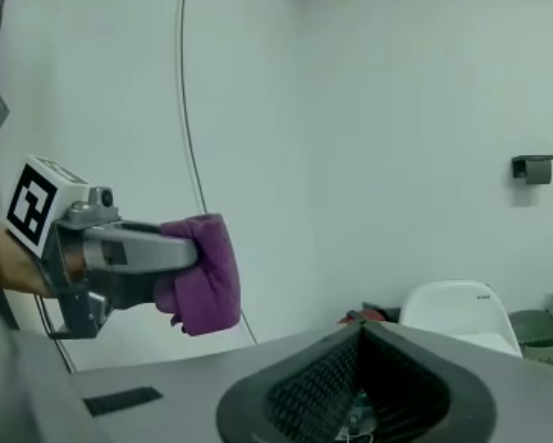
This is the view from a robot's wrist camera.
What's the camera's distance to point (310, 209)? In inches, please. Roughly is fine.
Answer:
48
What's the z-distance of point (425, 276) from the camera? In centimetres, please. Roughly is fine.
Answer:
95
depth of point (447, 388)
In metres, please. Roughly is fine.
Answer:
0.05
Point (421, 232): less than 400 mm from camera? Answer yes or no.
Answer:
No
